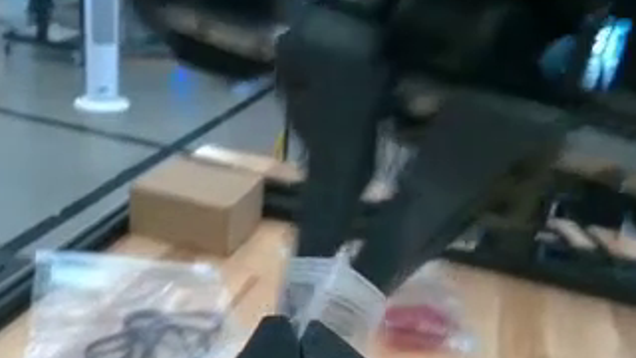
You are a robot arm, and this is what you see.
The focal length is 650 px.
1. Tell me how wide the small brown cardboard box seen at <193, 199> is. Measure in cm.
13.2 centimeters or so.
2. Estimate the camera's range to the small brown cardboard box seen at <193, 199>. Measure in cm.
It's roughly 61.8 centimeters from the lens.
